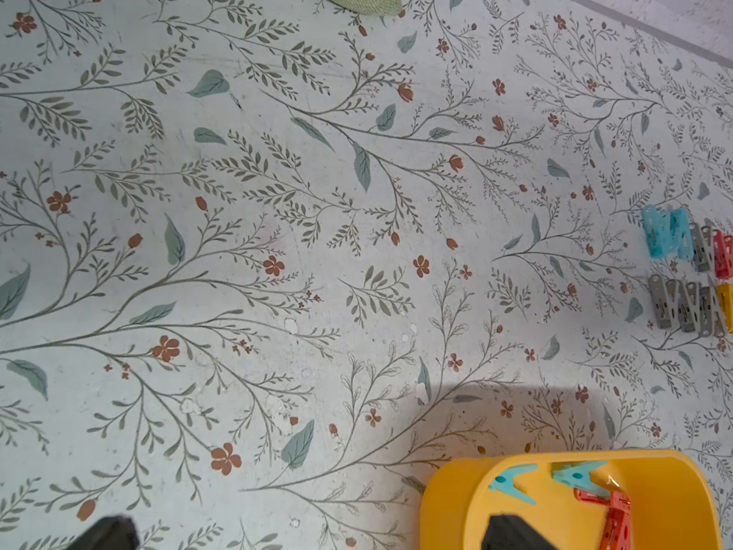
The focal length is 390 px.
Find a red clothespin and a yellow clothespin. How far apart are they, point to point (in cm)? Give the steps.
Red clothespin: pixel (722, 241), depth ≈ 51.2 cm
Yellow clothespin: pixel (726, 293), depth ≈ 49.1 cm
Difference in the image plane ≈ 6.6 cm
Depth difference = 51.2 - 49.1 = 2.1 cm
Straight-line distance = sqrt(difference in the image plane^2 + depth difference^2) = sqrt(6.6^2 + 2.1^2) = 6.9 cm
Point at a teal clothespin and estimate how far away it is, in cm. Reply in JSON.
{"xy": [508, 487], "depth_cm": 31.6}
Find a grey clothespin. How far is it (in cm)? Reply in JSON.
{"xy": [659, 297], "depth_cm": 44.6}
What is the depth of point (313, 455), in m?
0.278
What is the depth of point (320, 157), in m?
0.319
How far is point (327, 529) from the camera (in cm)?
27.3
